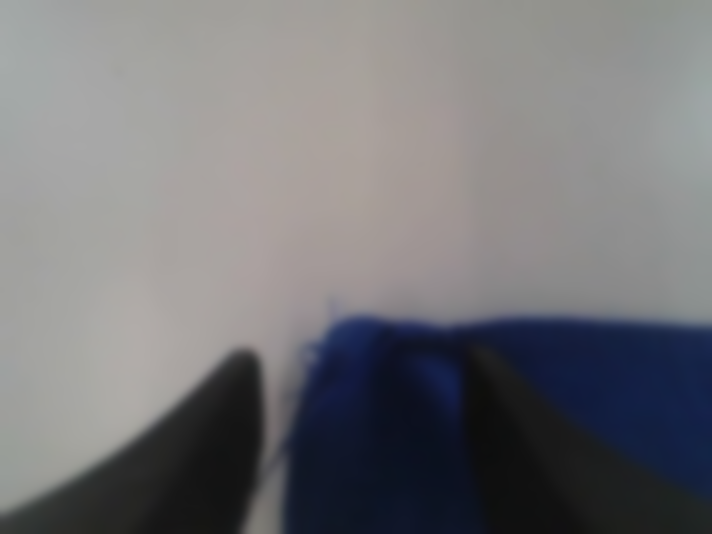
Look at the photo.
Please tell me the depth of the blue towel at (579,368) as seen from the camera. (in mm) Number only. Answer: 147
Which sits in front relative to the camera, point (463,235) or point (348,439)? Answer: point (348,439)
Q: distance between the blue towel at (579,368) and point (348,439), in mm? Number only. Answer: 64
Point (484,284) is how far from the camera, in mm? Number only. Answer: 161
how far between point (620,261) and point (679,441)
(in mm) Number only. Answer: 50
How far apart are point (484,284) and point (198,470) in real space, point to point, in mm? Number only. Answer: 105
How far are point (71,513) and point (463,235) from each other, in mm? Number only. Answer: 125
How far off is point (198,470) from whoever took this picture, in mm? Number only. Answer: 77
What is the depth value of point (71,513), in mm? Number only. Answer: 62
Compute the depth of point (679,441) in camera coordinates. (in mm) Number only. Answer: 142
